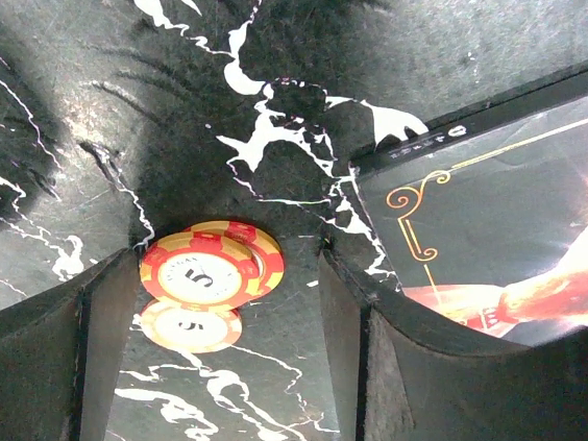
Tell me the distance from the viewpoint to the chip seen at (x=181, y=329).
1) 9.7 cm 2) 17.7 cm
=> 2) 17.7 cm
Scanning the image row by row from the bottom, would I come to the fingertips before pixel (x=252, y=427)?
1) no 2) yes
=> 1) no
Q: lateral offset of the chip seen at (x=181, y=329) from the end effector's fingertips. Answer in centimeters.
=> 1.9 cm left.
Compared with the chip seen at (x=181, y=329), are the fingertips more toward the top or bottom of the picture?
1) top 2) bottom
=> 1) top
